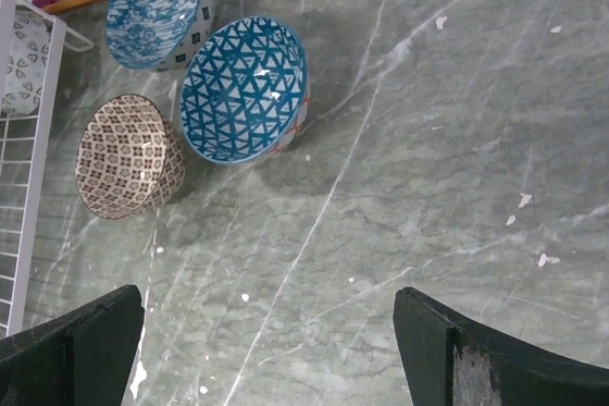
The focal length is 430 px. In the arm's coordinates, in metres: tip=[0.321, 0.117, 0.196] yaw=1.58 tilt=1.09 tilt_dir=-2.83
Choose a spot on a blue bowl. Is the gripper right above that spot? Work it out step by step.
Blue bowl: pixel (158, 23)
Going straight down, the gripper lands at: (403, 294)
Gap right in the picture ≈ -0.234 m
Gap up in the picture ≈ 0.273 m
Picture right, in the arm's axes = (cos(yaw), sin(yaw)) = (cos(1.58), sin(1.58)) = (-0.009, 1.000)
Picture up, in the arm's axes = (-sin(yaw), cos(yaw)) = (-1.000, -0.009)
Move = gap right · picture right + gap up · picture up = -0.234 · (-0.009, 1.000) + 0.273 · (-1.000, -0.009) = (-0.271, -0.236) m
Goal = tip + move = (0.321, 0.117) + (-0.271, -0.236) = (0.050, -0.119) m
Length of the move = √((-0.271)² + (-0.236)²) = 0.359 m
Lined up (within 0.02 m)? 0.359 ≥ 0.02, so no
